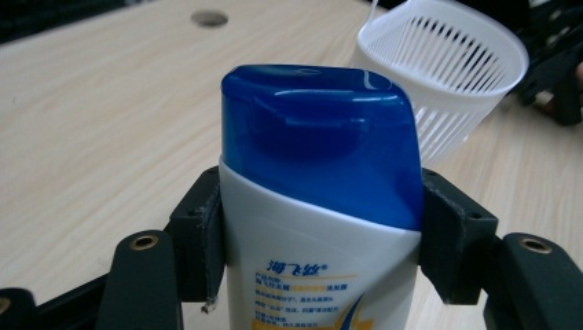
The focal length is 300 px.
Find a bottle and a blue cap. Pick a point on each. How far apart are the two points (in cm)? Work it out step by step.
Bottle: pixel (321, 167), depth ≈ 6.7 cm
Blue cap: pixel (321, 134), depth ≈ 6.5 cm
Gap across the image ≈ 0.7 cm
Depth gap = 6.7 - 6.5 = 0.2 cm
Total distance = √(gap across the image² + depth gap²) = √(0.7² + 0.2²) = 0.7 cm
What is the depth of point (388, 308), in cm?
8.2
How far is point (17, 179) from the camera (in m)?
0.21
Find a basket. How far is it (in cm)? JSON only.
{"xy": [433, 44], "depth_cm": 30.3}
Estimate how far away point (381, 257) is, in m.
0.07
